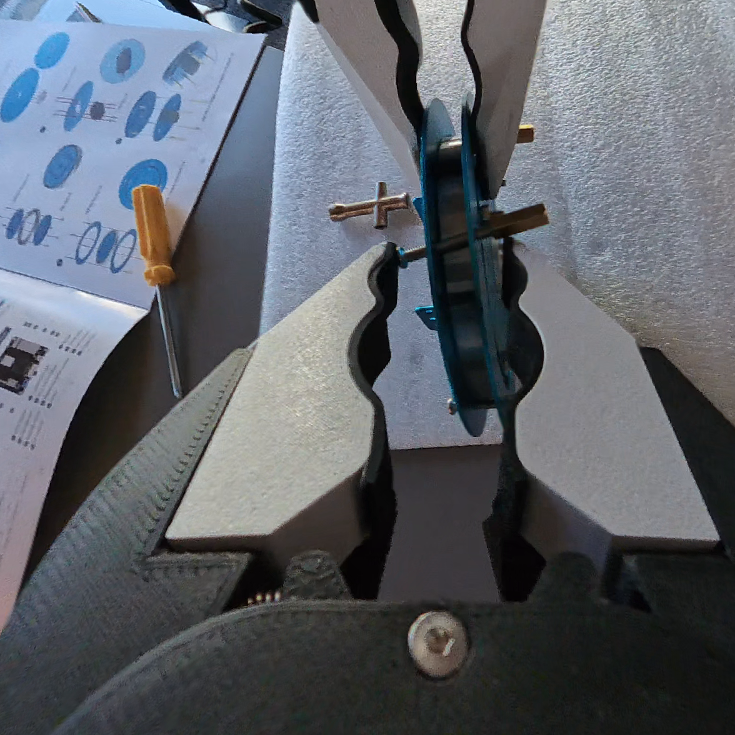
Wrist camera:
The surface at (180, 595) and the surface at (609, 320) sit about 8 centimeters from each other.
The surface at (312, 493) and the surface at (720, 384) sit about 19 centimeters from each other.
The surface at (473, 112) and the surface at (679, 514) sit about 12 centimeters from each other.
The surface at (720, 384) has a depth from the camera of 19 centimeters.
As far as I can tell, the surface at (272, 84) is 33 centimeters from the camera.
The image puts the surface at (180, 595) at a depth of 7 centimeters.
Of the two, the surface at (609, 320) and the surface at (679, 514), the one nearest the camera is the surface at (679, 514).
